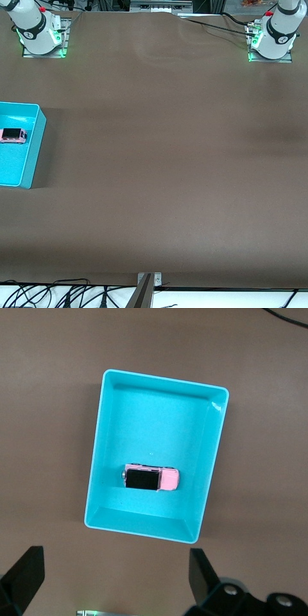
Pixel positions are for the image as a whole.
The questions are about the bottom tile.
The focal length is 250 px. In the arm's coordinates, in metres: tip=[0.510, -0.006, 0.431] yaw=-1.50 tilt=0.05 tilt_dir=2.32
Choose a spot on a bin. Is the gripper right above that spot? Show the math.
Bin: at (96, 455)
Spot straight below the gripper: (135, 461)
Gap right in the picture ≈ -0.077 m
Gap up in the picture ≈ 0.026 m
Picture right, in the arm's axes = (cos(yaw), sin(yaw)) = (cos(-1.50), sin(-1.50)) = (0.071, -0.997)
Picture up, in the arm's axes = (-sin(yaw), cos(yaw)) = (0.997, 0.071)
Move = gap right * picture right + gap up * picture up = -0.077 * (0.071, -0.997) + 0.026 * (0.997, 0.071) = (0.020, 0.079) m
Goal = tip + move = (0.510, -0.006) + (0.020, 0.079) = (0.530, 0.073) m
Distance to move = sqrt(0.020^2 + 0.079^2) = 0.081 m
Lined up (within 0.02 m)? 0.081 >= 0.02, so no
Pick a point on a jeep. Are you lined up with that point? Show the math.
Jeep: at (150, 478)
Spot straight below the gripper: (135, 461)
Gap right in the picture ≈ 0.034 m
Gap up in the picture ≈ -0.031 m
Picture right, in the arm's axes = (cos(yaw), sin(yaw)) = (cos(-1.50), sin(-1.50)) = (0.071, -0.997)
Picture up, in the arm's axes = (-sin(yaw), cos(yaw)) = (0.997, 0.071)
Move = gap right * picture right + gap up * picture up = 0.034 * (0.071, -0.997) + (-0.031) * (0.997, 0.071) = (-0.028, -0.036) m
Goal = tip + move = (0.510, -0.006) + (-0.028, -0.036) = (0.482, -0.042) m
Distance to move = sqrt((-0.028)^2 + (-0.036)^2) = 0.046 m
Lined up (within 0.02 m)? 0.046 >= 0.02, so no
